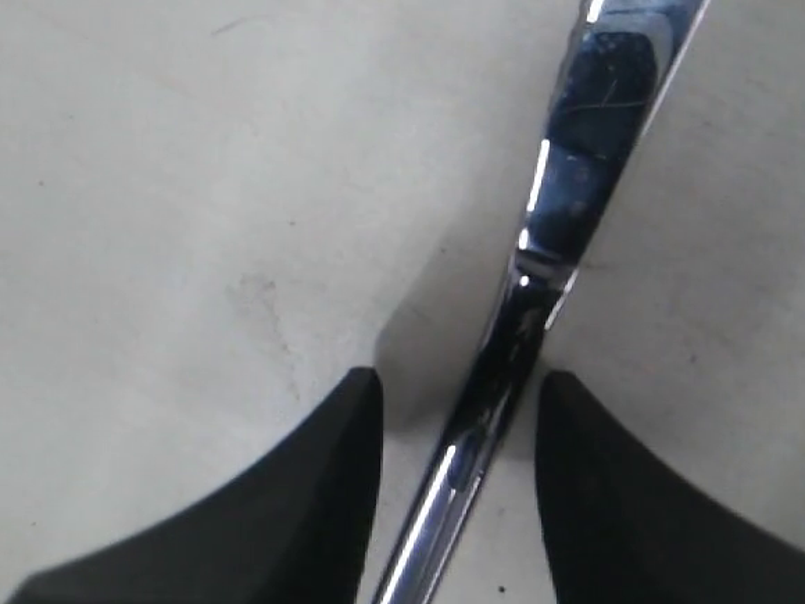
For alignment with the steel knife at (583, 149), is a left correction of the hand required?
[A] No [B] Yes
[A] No
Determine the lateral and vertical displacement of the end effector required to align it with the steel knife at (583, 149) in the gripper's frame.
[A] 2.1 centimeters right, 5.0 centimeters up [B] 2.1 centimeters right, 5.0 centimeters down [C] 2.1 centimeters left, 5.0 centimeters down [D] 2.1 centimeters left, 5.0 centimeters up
[A] 2.1 centimeters right, 5.0 centimeters up
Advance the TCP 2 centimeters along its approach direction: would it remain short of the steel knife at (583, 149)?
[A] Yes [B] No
[B] No
